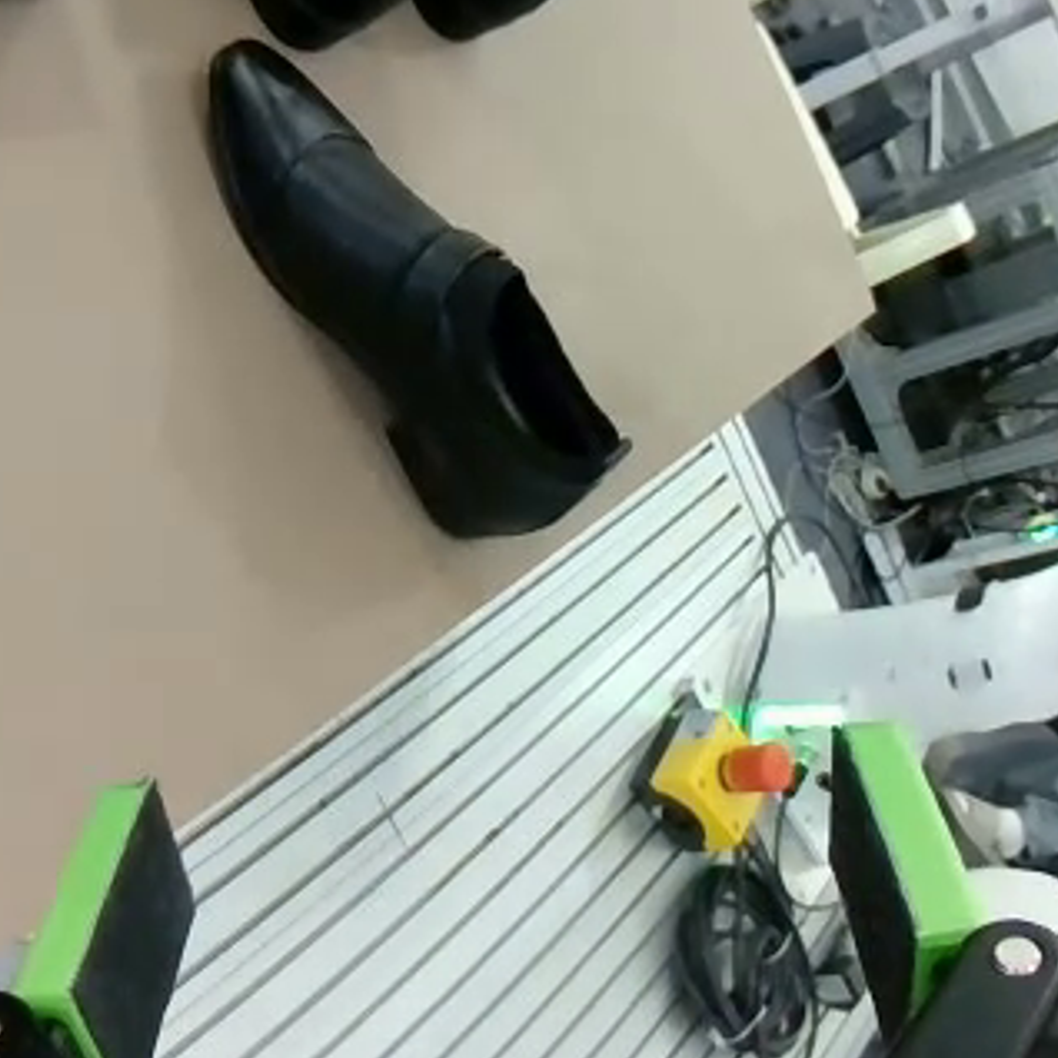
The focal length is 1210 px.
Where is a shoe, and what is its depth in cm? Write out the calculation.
Location: (500, 437)
Opposite edges: (232, 43), (560, 516)
Size in the image = sqrt((560 - 232)^2 + (516 - 43)^2) = 576 px
Physical size ≈ 27.3 cm
Distance from the camera = focal length * physical size / size in the image = 1210 * 27.3 / 576 = 57.3 cm
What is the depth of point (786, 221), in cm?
94.3
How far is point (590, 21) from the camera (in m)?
0.813
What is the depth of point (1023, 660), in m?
0.803
